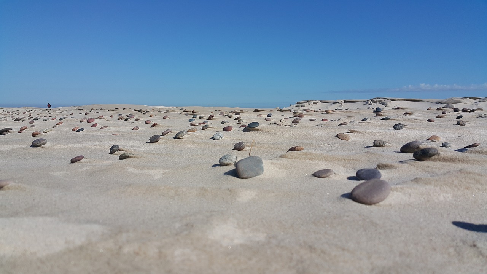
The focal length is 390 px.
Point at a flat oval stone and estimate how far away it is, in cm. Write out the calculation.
Location: (371, 191)
Edges: (350, 196), (390, 187)
Size in the image = √((390 - 350)² + (196 - 187)²) = 41 px
Physical size ≈ 6.0 cm
Depth = focal length · physical size / size in the image = 390 · 6.0 / 41 = 57.1 cm
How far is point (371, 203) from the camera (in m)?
0.555
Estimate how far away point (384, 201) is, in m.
0.562
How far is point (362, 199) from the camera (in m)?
0.558
